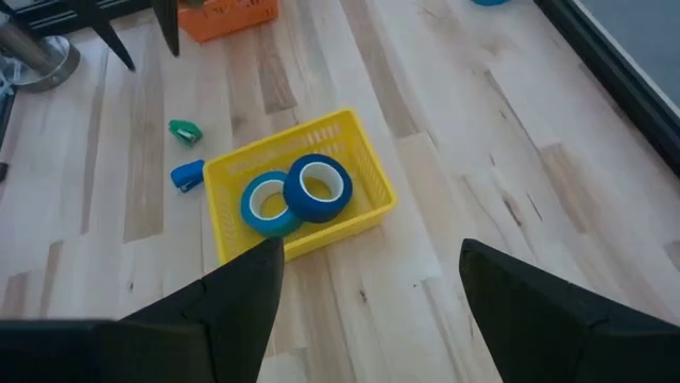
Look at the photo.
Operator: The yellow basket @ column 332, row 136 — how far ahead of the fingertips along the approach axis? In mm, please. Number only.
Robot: 246
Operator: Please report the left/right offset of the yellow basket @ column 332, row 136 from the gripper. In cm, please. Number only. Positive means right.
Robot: -1.9
